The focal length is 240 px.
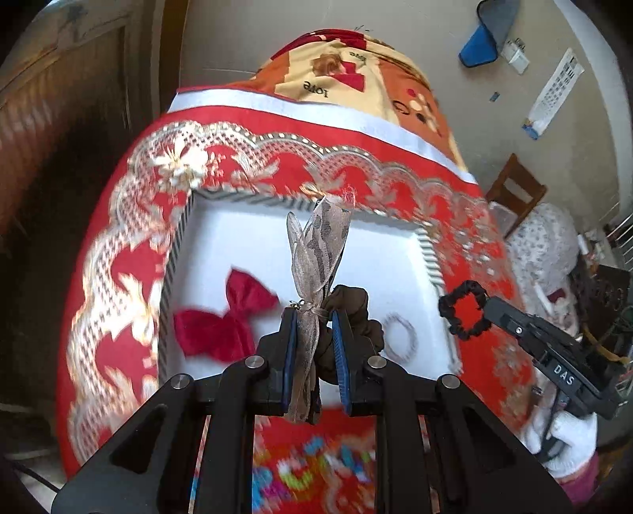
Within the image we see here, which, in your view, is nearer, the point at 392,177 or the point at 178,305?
the point at 178,305

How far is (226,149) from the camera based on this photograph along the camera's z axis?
0.319 metres

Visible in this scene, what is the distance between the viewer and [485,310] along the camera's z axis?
164mm

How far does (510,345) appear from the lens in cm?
34.9

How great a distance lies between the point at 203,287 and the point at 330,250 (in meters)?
0.169

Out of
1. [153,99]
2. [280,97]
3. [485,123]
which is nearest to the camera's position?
[280,97]

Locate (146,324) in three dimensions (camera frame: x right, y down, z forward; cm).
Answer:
(-16.6, 6.6, 19.7)

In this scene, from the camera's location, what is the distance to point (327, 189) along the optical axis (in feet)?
1.193

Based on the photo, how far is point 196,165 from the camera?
30.4 cm

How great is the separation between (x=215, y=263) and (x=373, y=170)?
0.300 meters

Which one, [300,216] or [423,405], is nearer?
[423,405]

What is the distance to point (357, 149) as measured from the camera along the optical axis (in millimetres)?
386

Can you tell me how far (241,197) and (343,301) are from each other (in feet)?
0.649

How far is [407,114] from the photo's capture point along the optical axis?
465mm

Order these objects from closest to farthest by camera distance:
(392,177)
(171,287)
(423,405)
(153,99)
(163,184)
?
(423,405) < (171,287) < (163,184) < (392,177) < (153,99)

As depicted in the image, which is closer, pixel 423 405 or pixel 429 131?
pixel 423 405

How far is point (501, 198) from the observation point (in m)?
0.840

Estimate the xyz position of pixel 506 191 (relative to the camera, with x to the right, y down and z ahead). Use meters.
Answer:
(0.863, -0.305, 0.808)

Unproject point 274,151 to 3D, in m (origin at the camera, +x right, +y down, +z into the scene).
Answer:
(-0.058, -0.162, 0.339)

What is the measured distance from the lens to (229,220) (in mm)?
282

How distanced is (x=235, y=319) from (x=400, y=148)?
0.421 meters

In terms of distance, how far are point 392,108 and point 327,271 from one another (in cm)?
49.9

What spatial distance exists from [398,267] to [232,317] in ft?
0.774
